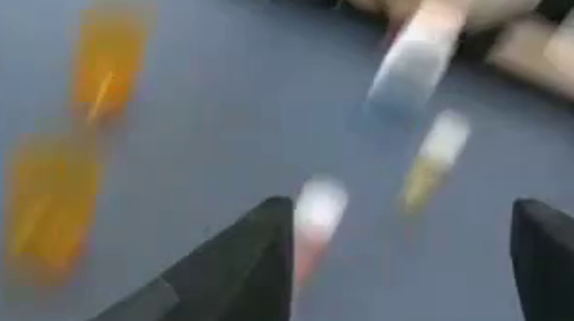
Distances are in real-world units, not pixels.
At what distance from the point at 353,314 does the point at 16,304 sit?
173 mm

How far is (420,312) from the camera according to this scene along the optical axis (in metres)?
0.38

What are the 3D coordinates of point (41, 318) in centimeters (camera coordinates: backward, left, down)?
(-30.8, 11.3, 7.3)

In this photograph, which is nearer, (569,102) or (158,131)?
(158,131)

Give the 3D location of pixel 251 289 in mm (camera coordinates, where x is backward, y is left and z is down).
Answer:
(-77, 4, 15)

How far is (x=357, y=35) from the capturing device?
562 millimetres

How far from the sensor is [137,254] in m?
0.34

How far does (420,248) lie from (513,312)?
71 millimetres

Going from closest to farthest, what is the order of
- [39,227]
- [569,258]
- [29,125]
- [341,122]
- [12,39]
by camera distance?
[569,258], [39,227], [29,125], [12,39], [341,122]

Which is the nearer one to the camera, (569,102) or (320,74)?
(320,74)

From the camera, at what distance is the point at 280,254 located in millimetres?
90

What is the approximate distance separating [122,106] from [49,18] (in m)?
0.10

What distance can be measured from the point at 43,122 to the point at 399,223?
23.3cm

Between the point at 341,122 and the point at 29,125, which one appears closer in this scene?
the point at 29,125

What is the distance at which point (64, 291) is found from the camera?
12.60 inches

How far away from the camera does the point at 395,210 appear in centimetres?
42.7

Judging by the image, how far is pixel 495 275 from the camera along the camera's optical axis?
0.41 m

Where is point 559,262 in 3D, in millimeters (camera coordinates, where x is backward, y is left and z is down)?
(-84, -38, 14)

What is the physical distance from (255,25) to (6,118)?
215 mm

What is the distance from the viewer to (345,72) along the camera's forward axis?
516 millimetres

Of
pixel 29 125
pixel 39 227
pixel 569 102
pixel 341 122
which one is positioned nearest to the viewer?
pixel 39 227

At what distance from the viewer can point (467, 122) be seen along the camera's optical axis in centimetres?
52.4

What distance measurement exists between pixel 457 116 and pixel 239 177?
0.22 metres
